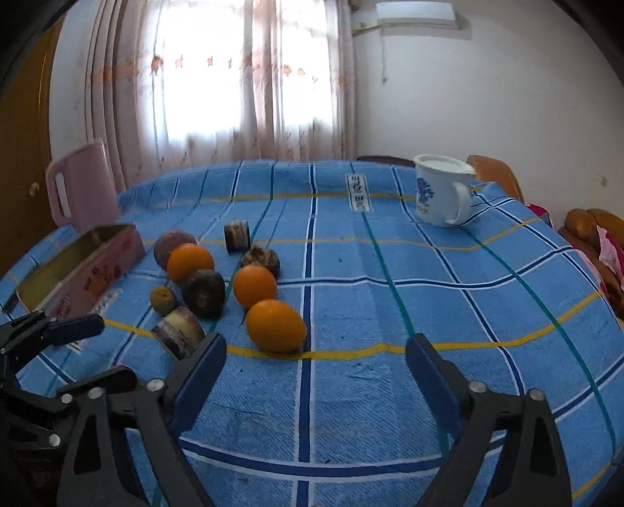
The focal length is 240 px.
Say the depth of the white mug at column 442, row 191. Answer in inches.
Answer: Around 11.6 in.
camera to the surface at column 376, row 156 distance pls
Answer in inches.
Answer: Close to 82.9 in.
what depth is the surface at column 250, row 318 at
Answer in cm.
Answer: It's roughly 15.3 cm from the lens.
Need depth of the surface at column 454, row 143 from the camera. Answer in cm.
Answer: 179.0 cm, roughly.
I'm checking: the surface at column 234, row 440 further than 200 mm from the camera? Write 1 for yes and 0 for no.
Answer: 0
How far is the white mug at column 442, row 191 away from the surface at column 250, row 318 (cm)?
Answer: ~30.3 cm
